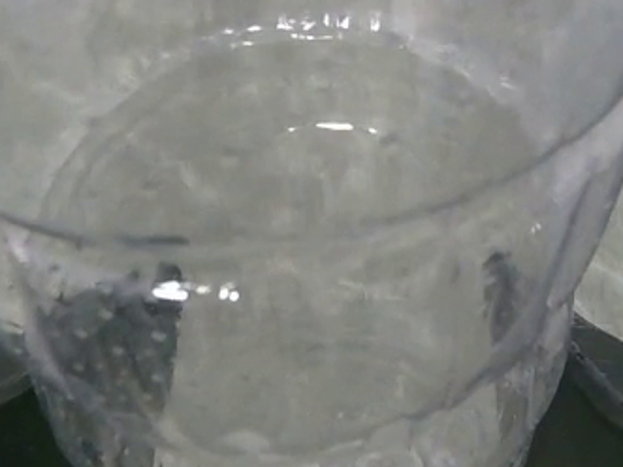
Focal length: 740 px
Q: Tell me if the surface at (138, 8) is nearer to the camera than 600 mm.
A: Yes
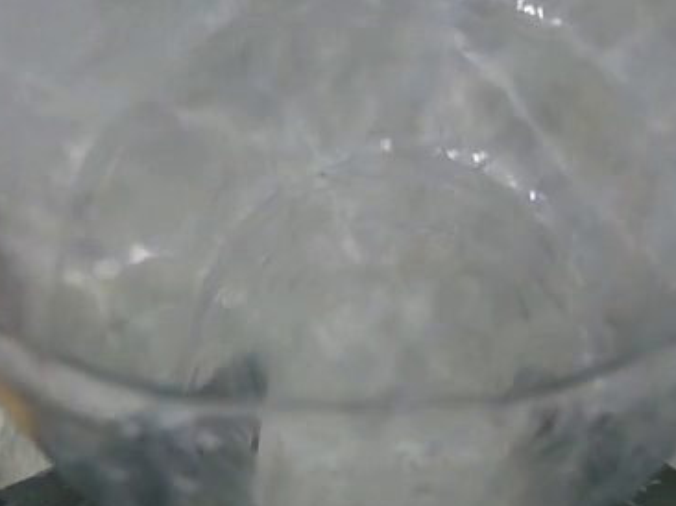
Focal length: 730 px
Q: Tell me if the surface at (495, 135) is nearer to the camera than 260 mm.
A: No
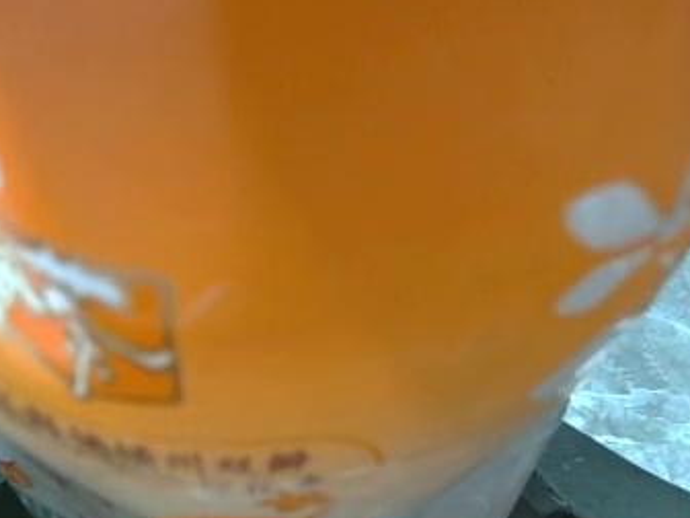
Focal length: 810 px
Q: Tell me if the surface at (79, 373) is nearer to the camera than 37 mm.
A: No
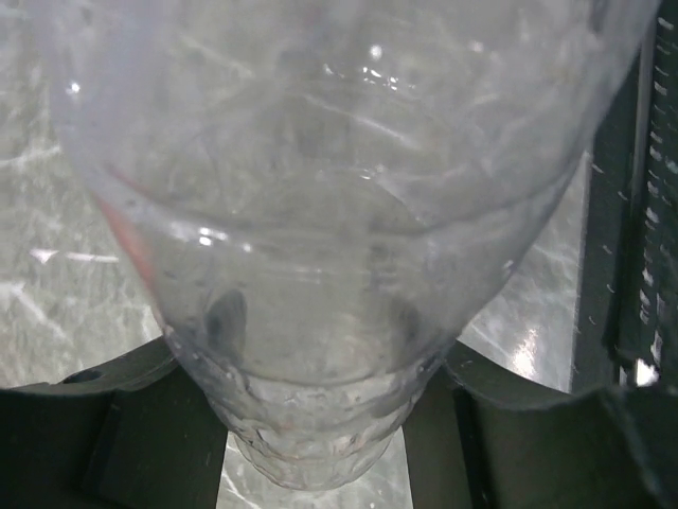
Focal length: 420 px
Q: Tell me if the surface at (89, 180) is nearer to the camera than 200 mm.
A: No
